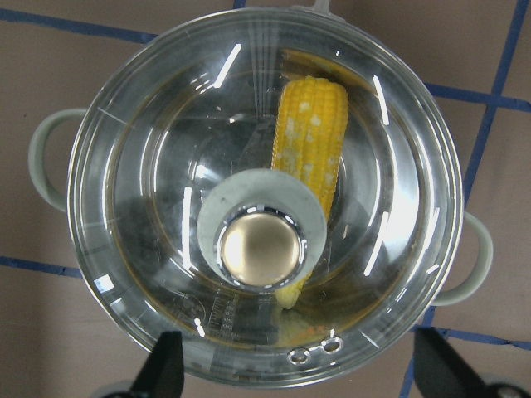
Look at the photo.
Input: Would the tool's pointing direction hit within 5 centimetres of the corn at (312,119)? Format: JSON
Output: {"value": false}
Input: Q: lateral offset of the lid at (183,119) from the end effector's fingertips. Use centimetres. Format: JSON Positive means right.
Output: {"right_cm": -7.7}
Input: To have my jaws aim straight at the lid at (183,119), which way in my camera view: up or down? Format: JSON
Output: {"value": "up"}
